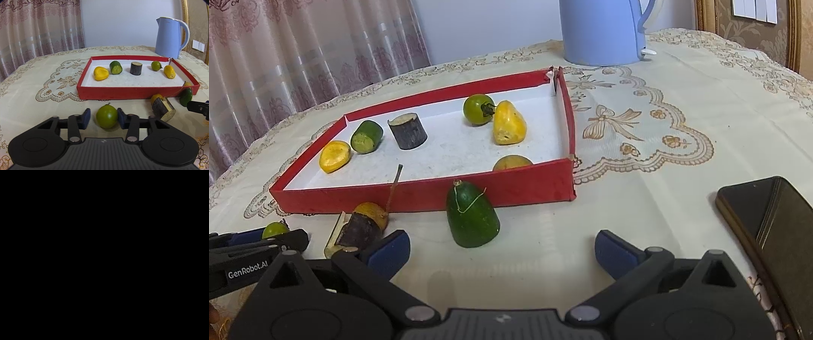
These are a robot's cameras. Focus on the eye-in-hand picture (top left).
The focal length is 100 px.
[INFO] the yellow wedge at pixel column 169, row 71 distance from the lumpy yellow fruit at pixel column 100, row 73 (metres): 0.21
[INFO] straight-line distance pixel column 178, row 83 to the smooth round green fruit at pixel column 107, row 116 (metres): 0.25
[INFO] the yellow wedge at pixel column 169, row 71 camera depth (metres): 0.25
